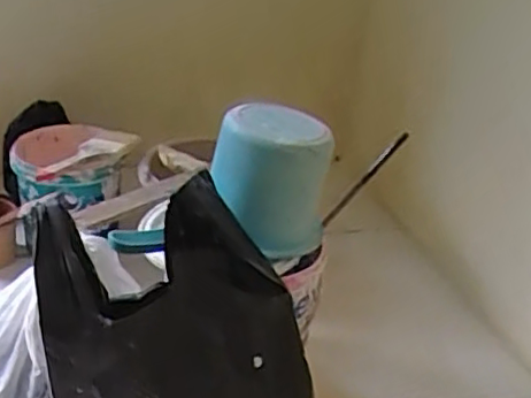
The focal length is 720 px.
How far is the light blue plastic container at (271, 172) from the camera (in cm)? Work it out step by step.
Edge pixels: (271, 103), (271, 259)
Actual size ≈ 16.4 cm
Apparent size = 259 - 103 = 156 px
Depth = focal length · actual size / apparent size = 720 · 16.4 / 156 = 75.7 cm
